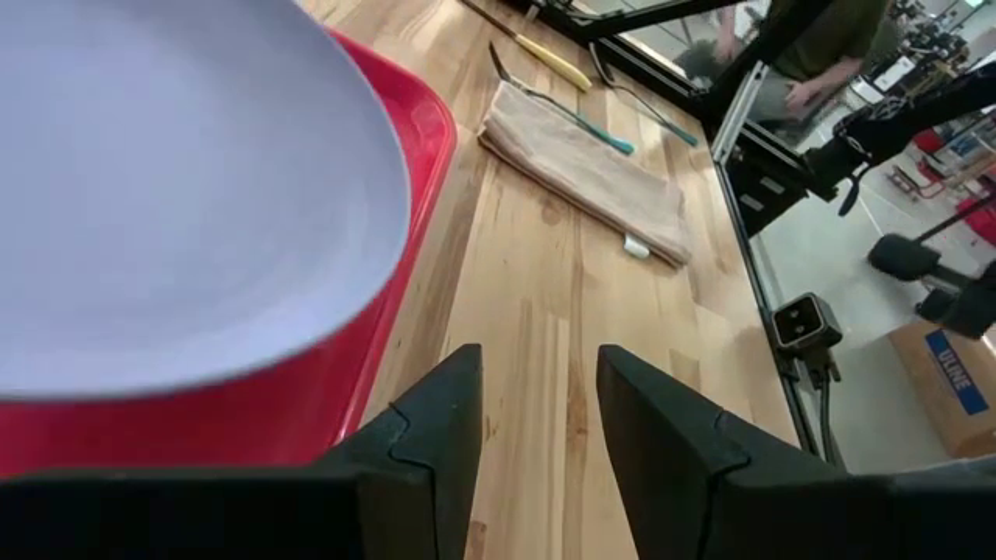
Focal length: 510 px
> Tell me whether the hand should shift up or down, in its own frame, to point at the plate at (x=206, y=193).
up
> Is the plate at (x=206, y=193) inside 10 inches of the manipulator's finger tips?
yes
